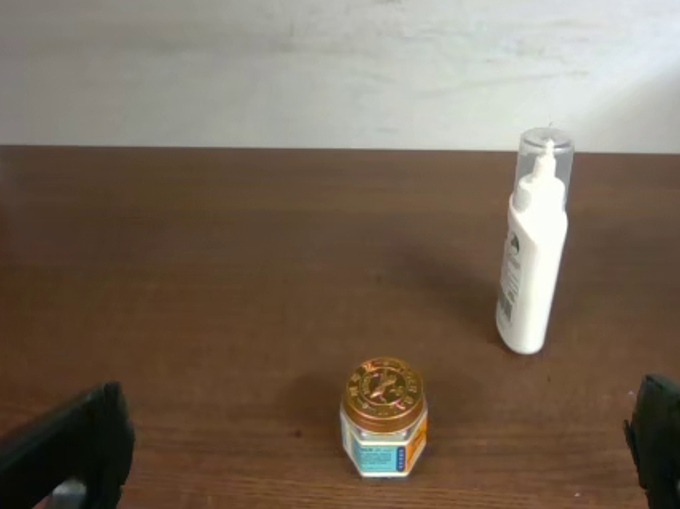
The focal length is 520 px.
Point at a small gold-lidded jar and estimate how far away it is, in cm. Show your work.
Position in the image: (382, 414)
Edges: (383, 358), (383, 476)
Size in the image = 476 − 358 = 118 px
Actual size ≈ 5.9 cm
Depth = focal length × actual size / size in the image = 520 × 5.9 / 118 = 26.0 cm
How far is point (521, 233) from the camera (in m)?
0.300
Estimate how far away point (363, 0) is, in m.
0.555
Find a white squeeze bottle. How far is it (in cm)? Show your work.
Position in the image: (538, 224)
Edges: (506, 243), (560, 250)
Size in the image = √((560 − 506)² + (250 − 243)²) = 54 px
Actual size ≈ 3.1 cm
Depth = focal length × actual size / size in the image = 520 × 3.1 / 54 = 29.9 cm
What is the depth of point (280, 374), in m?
0.329
